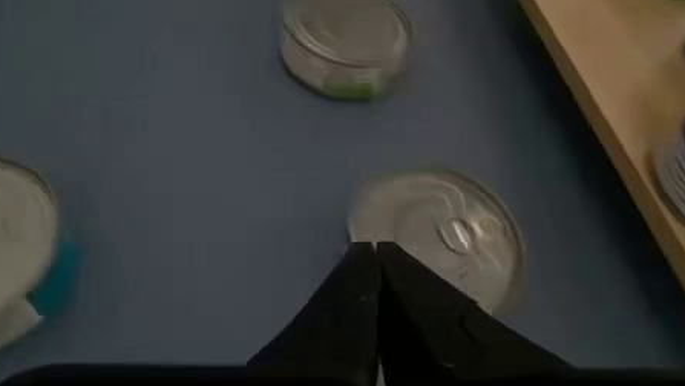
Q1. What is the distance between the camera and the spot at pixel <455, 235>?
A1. 24.3 centimetres

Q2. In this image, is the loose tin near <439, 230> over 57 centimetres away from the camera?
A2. no

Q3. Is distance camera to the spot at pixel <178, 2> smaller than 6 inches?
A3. no

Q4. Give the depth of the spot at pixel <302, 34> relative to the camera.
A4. 30.1 centimetres

